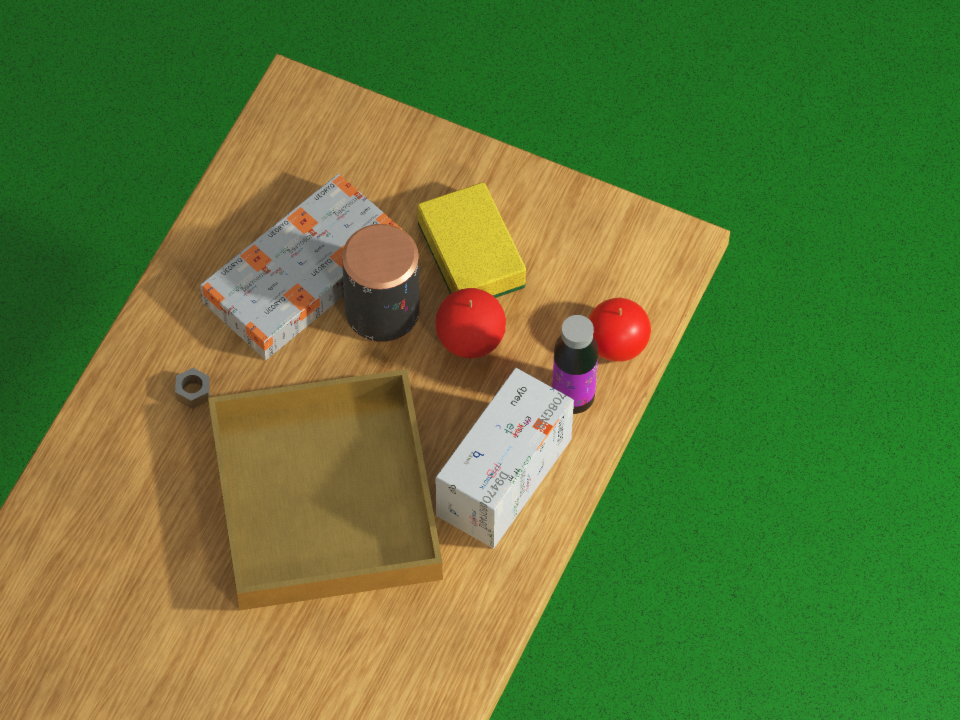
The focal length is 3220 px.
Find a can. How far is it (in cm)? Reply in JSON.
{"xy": [381, 282], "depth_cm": 309.6}
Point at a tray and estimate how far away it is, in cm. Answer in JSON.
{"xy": [325, 489], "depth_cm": 310.5}
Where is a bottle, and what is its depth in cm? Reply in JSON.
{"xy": [576, 362], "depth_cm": 306.8}
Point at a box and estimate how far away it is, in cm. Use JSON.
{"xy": [291, 268], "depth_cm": 319.0}
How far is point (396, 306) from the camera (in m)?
3.133
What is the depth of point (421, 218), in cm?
323.0
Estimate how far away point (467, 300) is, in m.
3.141
